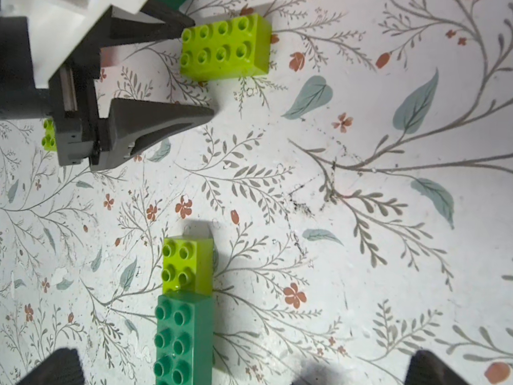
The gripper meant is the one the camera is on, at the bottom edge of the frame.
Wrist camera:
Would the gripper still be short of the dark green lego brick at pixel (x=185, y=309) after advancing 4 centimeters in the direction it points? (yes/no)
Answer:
Yes.
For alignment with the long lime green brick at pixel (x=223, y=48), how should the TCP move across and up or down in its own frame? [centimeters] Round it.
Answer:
The gripper should go 2 centimeters left and 6 centimeters up.
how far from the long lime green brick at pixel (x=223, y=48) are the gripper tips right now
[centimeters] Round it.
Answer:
19 centimeters away.
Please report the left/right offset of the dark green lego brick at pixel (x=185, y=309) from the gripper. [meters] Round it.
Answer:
From here, 0.04 meters left.
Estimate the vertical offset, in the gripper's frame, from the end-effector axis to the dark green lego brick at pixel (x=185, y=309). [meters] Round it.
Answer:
The gripper's vertical error to the dark green lego brick at pixel (x=185, y=309), expressed in its own frame, is 0.07 meters down.
